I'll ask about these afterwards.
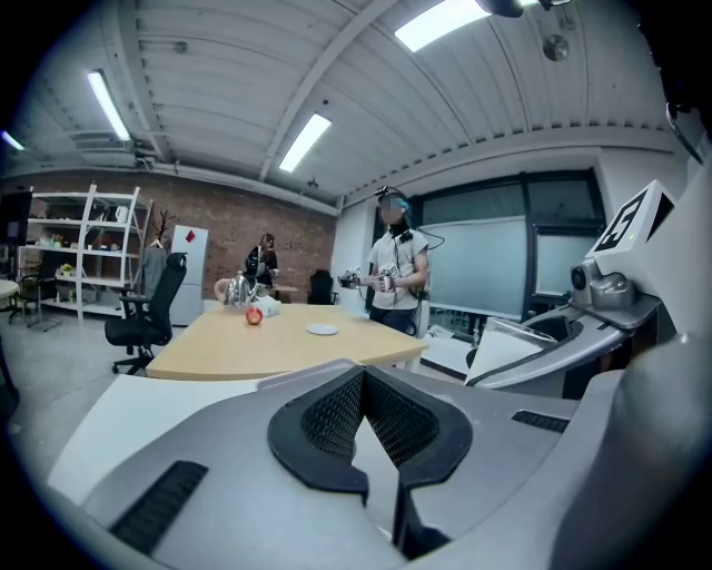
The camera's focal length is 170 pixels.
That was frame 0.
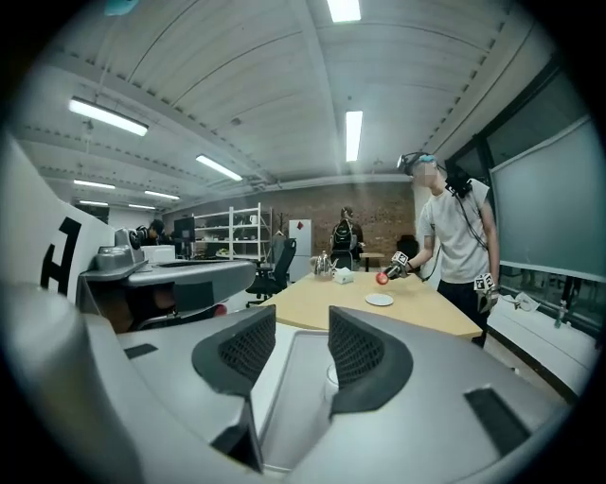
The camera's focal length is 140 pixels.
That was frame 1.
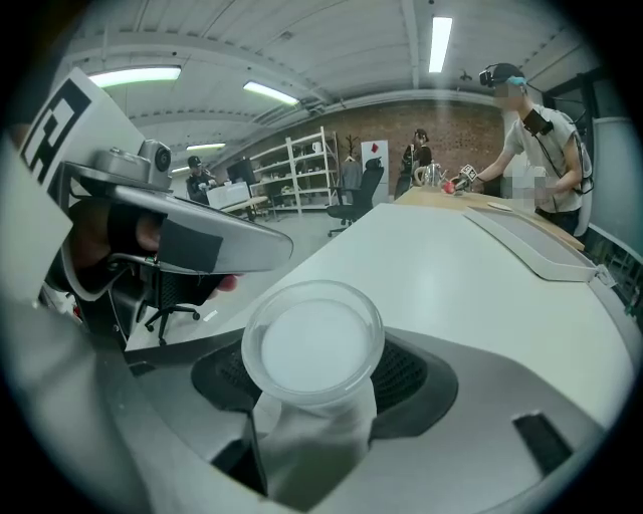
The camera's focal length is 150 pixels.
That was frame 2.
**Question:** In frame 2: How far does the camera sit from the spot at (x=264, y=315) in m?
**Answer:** I'd estimate 0.07 m.

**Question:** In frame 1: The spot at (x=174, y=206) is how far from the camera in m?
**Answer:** It's about 5.39 m away.

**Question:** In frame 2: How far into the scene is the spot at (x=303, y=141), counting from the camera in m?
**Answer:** I'd say 3.08 m.

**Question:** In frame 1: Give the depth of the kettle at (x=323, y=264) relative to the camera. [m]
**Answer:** 1.13 m from the camera.

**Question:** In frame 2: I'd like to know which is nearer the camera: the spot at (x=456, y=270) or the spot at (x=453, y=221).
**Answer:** The spot at (x=456, y=270) is closer to the camera.

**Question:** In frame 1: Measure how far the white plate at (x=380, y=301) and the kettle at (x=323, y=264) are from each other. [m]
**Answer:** About 0.54 m.

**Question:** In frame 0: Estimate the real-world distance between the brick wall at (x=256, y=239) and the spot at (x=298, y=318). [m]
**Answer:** approx 2.77 m

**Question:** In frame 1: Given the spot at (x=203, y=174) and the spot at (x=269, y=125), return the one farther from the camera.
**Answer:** My answer is the spot at (x=203, y=174).

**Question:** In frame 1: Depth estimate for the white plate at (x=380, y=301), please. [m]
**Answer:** Depth: 0.66 m.

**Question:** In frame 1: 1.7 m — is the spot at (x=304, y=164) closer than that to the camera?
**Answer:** no

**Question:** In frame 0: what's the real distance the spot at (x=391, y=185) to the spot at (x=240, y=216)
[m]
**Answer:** Looks like 2.77 m.

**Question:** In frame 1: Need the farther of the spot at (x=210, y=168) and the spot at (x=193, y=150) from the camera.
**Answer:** Farther: the spot at (x=210, y=168)

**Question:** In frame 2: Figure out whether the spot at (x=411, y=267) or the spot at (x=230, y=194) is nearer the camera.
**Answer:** I'd say the spot at (x=411, y=267).

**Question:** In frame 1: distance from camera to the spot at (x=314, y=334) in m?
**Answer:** Around 0.42 m.

